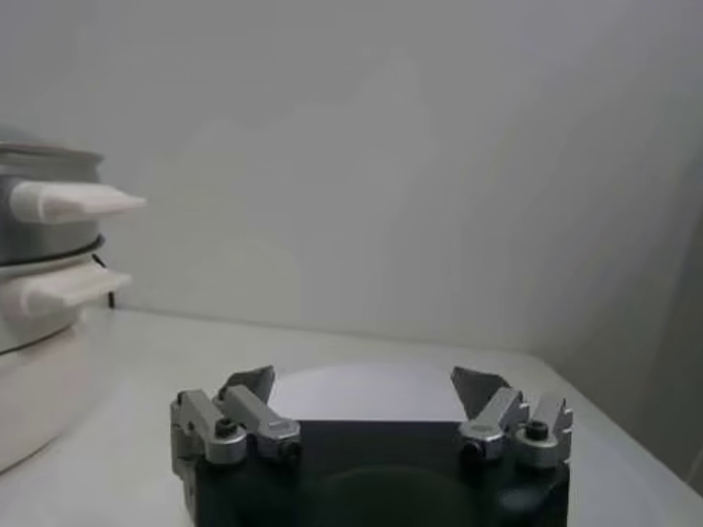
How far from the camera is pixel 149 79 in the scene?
0.625 m

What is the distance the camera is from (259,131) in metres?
0.637

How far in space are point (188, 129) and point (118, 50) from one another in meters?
0.136

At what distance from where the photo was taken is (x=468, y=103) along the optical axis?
63.4cm

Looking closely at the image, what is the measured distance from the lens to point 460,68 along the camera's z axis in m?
0.625

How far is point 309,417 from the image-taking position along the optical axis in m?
0.423

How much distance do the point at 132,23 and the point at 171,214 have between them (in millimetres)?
254

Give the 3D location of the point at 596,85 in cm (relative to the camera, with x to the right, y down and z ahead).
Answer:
(33.0, -24.0, 63.5)

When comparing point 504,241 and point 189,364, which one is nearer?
point 189,364

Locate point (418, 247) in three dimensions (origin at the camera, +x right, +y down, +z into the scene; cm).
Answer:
(9.5, -2.3, 66.9)

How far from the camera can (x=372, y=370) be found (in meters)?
0.504

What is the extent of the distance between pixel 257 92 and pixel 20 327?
1.434 feet

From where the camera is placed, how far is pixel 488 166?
0.651 m

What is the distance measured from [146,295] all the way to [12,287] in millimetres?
403

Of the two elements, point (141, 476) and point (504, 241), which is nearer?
point (141, 476)

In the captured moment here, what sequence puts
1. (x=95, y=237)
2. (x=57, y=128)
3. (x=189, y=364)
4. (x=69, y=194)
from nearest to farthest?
1. (x=69, y=194)
2. (x=95, y=237)
3. (x=189, y=364)
4. (x=57, y=128)

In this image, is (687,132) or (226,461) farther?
(687,132)

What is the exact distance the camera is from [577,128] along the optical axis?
25.39 inches

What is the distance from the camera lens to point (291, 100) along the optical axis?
0.630 m

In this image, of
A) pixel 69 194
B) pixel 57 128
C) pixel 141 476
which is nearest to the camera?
pixel 69 194

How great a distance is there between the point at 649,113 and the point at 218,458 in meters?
0.723

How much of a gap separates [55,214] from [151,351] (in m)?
0.307

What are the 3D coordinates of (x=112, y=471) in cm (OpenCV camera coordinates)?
(-17.4, 15.1, 33.4)
